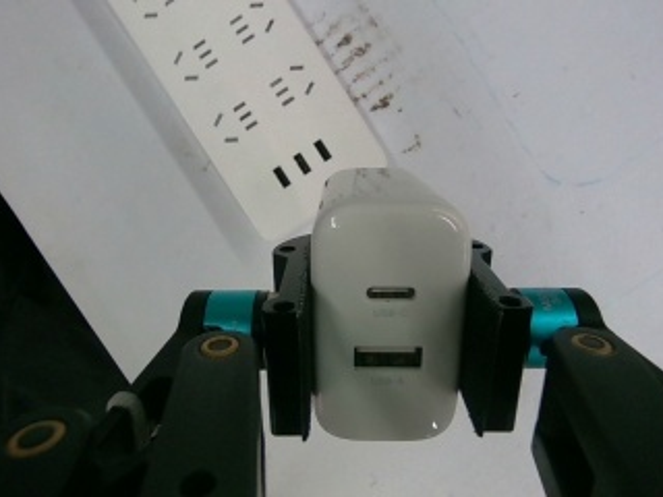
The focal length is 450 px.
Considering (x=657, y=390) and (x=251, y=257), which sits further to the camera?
(x=251, y=257)

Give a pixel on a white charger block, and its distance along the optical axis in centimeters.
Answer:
(390, 319), 8.9 centimeters

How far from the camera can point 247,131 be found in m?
0.258

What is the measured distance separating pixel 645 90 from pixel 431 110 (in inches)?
5.35

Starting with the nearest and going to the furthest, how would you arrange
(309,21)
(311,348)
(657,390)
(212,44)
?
(657,390) → (311,348) → (212,44) → (309,21)

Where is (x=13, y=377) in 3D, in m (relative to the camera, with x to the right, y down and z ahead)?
(-0.212, 0.086, 0.298)

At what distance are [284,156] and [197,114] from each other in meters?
0.055

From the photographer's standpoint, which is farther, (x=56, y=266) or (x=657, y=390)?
(x=56, y=266)

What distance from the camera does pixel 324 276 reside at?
0.287 ft

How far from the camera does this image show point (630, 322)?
292 millimetres

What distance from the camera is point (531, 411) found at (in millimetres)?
295

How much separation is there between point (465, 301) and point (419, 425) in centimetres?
2.9

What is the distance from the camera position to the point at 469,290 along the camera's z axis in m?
0.090

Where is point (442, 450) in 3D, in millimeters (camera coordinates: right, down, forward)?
(74, 134, 299)

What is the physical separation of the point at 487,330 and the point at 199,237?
238mm

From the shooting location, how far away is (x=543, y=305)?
3.41 inches

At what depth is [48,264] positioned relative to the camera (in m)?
0.293

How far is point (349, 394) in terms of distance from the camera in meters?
0.094
